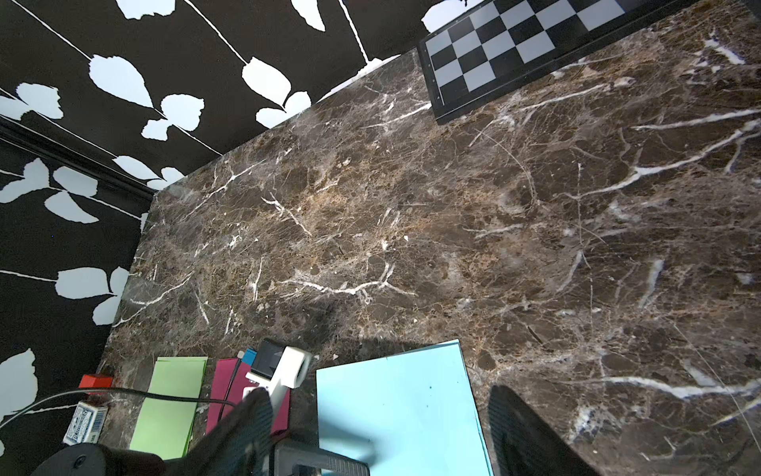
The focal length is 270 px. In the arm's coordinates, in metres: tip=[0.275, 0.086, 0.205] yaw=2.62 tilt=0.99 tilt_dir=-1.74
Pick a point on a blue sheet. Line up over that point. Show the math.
Blue sheet: pixel (397, 415)
Where the gripper would land: (472, 386)
Gap right in the picture ≈ -0.078 m
Gap up in the picture ≈ -0.026 m
Picture right, in the arm's axes = (cos(yaw), sin(yaw)) = (cos(2.62), sin(2.62)) = (-0.867, 0.498)
Picture up, in the arm's axes = (-sin(yaw), cos(yaw)) = (-0.498, -0.867)
Move = gap right × picture right + gap up × picture up = -0.078 × (-0.867, 0.498) + (-0.026) × (-0.498, -0.867) = (0.081, -0.016) m
Goal = tip + move = (0.275, 0.086) + (0.081, -0.016) = (0.356, 0.070) m
Length of the move = √(0.081² + (-0.016)²) = 0.083 m
Already lined up (within 0.02 m)? 0.083 ≥ 0.02, so no
